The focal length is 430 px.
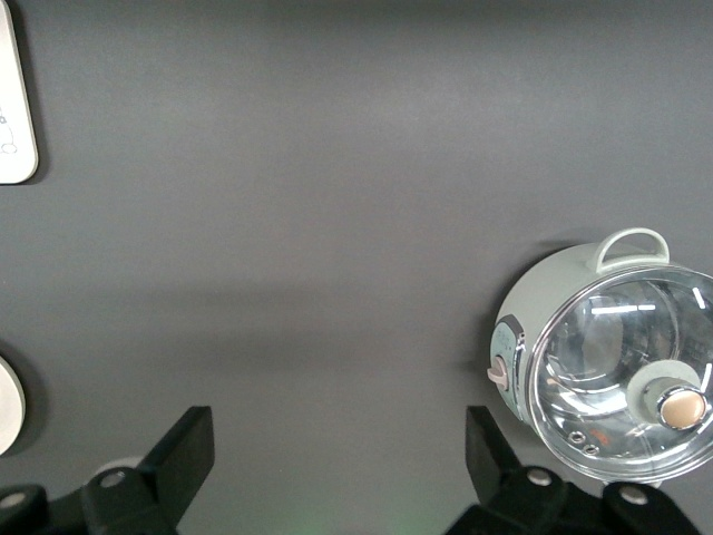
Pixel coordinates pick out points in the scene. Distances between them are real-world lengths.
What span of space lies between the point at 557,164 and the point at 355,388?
1.253ft

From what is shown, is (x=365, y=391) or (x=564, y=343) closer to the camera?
(x=564, y=343)

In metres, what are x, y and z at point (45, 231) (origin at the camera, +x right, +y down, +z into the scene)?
(-0.399, -0.048, 0.542)

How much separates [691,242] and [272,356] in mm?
551

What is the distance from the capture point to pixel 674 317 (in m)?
0.49

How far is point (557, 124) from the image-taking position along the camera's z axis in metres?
0.50

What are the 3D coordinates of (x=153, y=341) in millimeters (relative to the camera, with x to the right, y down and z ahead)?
(-276, 97, 575)

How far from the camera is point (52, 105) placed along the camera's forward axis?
0.51 metres

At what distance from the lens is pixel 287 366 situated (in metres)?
0.58

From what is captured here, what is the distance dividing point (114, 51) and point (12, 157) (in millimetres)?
179

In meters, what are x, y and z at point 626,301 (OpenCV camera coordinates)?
(0.314, 0.038, 0.502)

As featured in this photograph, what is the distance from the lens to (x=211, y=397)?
59.2 centimetres

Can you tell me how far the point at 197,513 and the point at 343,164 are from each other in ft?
1.81

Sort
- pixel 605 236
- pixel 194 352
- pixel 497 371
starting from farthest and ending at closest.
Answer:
pixel 194 352
pixel 605 236
pixel 497 371

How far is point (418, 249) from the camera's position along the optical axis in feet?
1.77

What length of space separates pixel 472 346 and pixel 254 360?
291 mm

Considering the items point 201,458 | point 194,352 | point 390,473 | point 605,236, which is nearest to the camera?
point 201,458

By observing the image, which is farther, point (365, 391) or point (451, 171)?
point (365, 391)

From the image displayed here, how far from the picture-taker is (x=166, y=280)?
55.4 centimetres

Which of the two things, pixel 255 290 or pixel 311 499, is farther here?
pixel 311 499

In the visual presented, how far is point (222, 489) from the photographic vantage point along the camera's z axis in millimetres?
626

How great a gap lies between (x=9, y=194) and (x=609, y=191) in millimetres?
740

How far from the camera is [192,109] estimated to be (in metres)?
0.51
